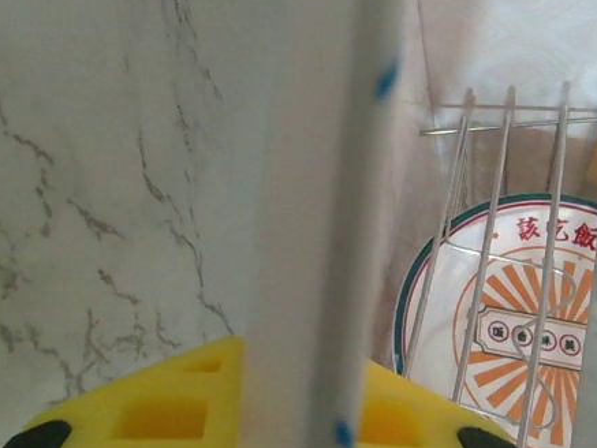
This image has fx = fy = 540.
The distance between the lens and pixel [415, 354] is 0.288 m.
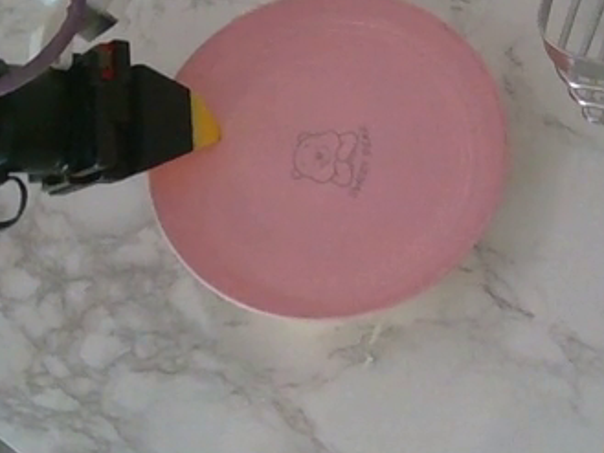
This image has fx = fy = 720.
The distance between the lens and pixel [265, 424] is 0.419 m.
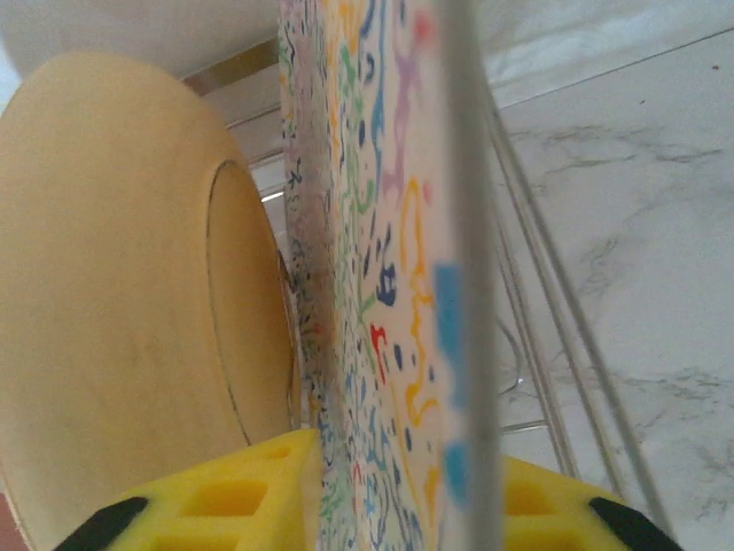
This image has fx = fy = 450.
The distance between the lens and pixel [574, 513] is 0.060 m.
